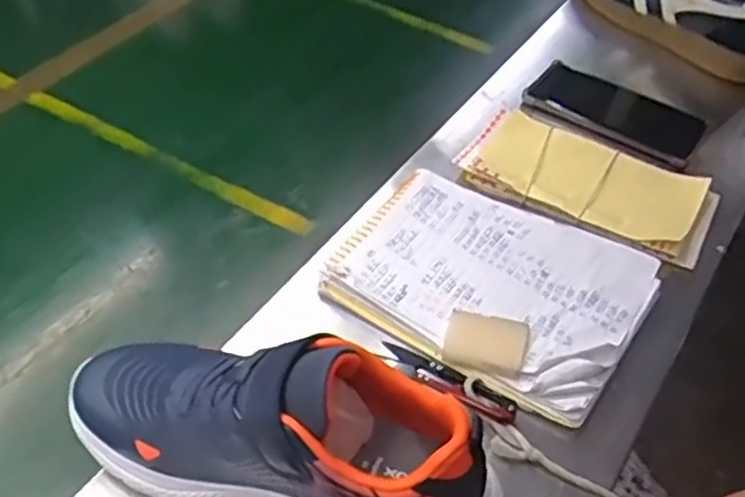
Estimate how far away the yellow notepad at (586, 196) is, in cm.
61.2
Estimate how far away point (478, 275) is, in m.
0.526
